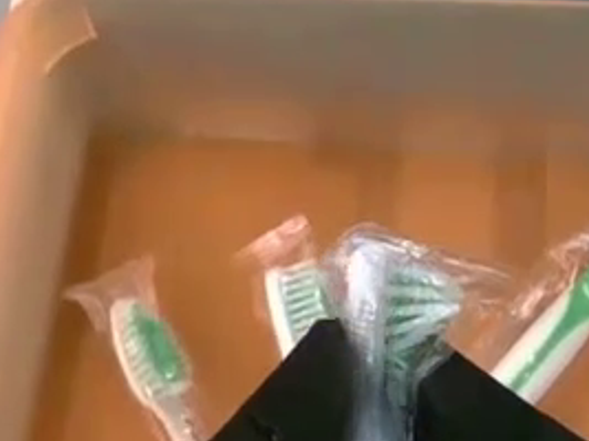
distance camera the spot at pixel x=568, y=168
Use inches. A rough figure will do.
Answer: 8 in
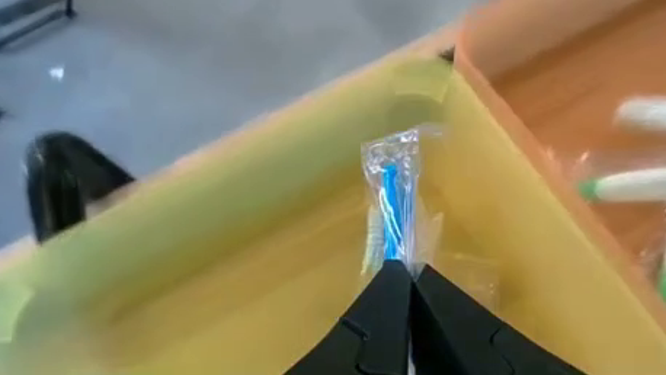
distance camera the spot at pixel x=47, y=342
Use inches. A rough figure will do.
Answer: 7 in
